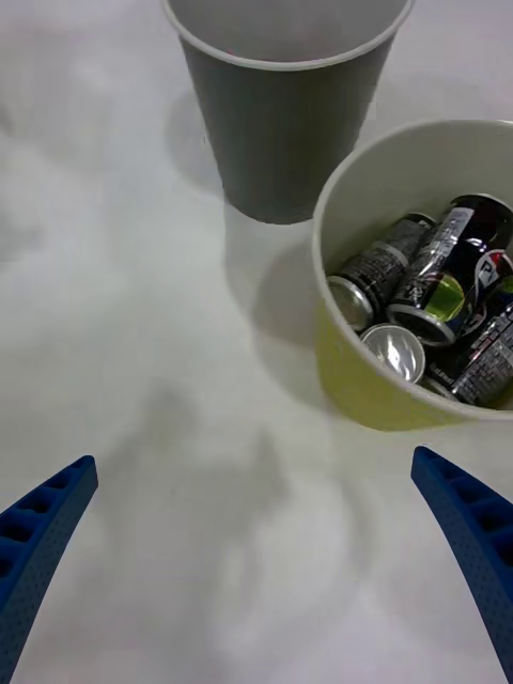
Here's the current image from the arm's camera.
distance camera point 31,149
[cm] Approx. 57.8 centimeters.
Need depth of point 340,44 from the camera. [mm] Approx. 422 millimeters.
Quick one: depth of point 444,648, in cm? Approx. 37.4 centimeters.
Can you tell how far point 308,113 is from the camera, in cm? Approx. 34.9 centimeters.
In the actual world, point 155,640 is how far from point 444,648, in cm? Approx. 26.1 centimeters.
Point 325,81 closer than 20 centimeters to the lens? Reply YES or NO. NO.
